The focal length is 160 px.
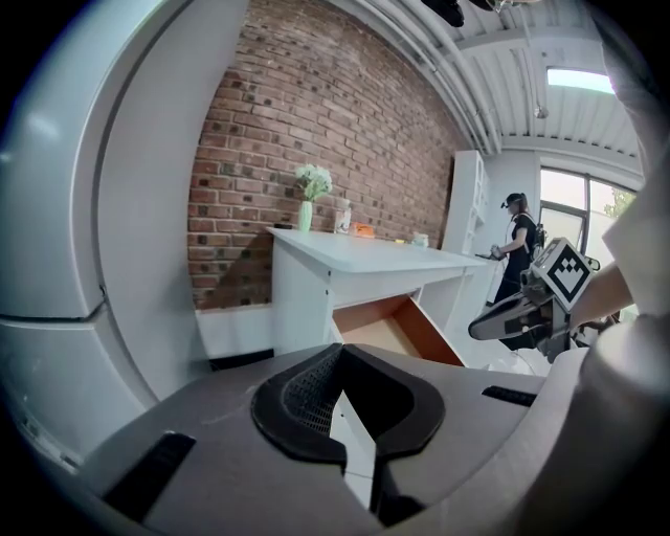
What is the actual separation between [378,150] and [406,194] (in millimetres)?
421

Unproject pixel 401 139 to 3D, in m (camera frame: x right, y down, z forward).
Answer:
(0.462, -0.942, 0.936)

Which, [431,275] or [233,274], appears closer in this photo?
[431,275]

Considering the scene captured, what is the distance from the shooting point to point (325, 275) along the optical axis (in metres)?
0.252

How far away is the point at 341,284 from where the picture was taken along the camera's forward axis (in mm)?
251

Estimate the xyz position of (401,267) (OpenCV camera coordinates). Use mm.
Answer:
(95, 0, 230)

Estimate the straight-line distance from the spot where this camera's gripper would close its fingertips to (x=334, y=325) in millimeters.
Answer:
178

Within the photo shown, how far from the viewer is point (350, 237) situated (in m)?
0.747

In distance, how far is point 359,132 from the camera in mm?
755

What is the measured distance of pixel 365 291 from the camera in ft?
0.943

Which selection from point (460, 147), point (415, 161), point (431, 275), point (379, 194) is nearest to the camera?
point (431, 275)

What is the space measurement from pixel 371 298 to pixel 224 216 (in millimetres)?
649

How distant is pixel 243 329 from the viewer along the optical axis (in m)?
0.695

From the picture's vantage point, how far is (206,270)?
570mm

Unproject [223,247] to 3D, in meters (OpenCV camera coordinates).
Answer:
(-0.490, -0.085, 0.587)

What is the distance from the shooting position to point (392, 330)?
45.0 centimetres

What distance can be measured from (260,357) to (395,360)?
3.190 ft

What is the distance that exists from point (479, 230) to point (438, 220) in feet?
3.537

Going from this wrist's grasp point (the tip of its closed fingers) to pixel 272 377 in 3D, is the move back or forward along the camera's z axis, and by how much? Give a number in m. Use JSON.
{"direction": "back", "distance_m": 0.048}

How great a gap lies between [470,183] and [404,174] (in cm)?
91.8

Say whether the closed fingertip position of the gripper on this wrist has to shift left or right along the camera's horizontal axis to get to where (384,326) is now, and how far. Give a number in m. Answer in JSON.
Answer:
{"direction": "right", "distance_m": 0.131}

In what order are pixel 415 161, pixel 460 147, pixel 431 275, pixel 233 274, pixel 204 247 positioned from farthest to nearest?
pixel 460 147, pixel 415 161, pixel 233 274, pixel 204 247, pixel 431 275

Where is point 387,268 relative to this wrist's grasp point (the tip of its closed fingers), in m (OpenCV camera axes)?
(0.059, -0.052, 0.100)

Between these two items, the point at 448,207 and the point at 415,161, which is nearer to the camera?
the point at 415,161

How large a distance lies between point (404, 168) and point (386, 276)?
1.131m

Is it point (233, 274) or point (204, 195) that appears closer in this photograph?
point (204, 195)

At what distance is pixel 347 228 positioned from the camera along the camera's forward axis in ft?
2.605
